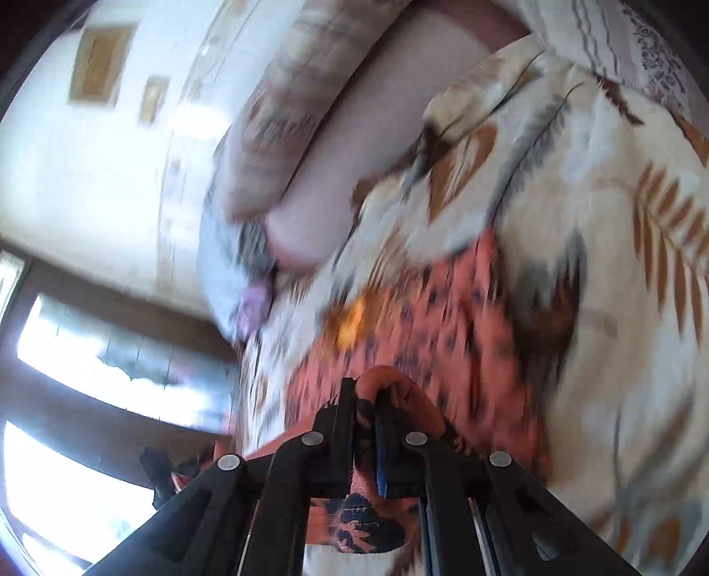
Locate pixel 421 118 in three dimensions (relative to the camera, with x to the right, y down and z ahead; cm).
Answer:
(9.5, -29.4, 33.5)

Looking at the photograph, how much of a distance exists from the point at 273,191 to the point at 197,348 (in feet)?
3.505

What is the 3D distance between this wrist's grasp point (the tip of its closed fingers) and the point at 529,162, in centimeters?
22.8

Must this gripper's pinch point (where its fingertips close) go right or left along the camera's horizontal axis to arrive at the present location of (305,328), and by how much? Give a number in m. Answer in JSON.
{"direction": "left", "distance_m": 0.102}

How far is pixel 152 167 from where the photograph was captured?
0.646 metres

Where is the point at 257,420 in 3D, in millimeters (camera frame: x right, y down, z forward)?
(-250, 272, 604)

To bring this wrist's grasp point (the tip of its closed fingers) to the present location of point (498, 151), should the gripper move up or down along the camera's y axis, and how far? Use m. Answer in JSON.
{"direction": "up", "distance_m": 0.197}

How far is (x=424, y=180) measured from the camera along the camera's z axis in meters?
0.322

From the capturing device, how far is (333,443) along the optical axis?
7.6 centimetres

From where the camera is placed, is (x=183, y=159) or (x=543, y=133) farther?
(x=183, y=159)

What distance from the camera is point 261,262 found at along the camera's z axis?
0.717 m

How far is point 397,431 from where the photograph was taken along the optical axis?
8.2 centimetres

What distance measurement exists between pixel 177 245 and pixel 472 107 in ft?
3.934

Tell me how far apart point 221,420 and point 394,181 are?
1.300 m

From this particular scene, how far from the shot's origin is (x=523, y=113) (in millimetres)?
189

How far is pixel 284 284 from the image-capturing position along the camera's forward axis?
2.298ft

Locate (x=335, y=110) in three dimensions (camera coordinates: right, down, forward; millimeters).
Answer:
(-41, -344, 378)

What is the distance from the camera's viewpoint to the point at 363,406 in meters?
0.097

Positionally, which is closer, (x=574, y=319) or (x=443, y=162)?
(x=574, y=319)

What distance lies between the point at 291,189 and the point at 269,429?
19.65 inches

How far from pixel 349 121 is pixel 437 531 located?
503 millimetres

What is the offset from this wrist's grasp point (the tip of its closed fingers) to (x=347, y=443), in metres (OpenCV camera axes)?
(-0.005, 0.004, -0.054)

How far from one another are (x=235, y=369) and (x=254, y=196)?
1.079 meters

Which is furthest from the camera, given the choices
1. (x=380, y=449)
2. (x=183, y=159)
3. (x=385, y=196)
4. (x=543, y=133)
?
(x=183, y=159)

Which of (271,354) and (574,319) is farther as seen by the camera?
(271,354)

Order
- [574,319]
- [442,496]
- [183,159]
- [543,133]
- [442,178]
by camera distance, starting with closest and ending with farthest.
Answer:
1. [442,496]
2. [574,319]
3. [543,133]
4. [442,178]
5. [183,159]

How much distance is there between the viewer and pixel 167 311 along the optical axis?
46.62 inches
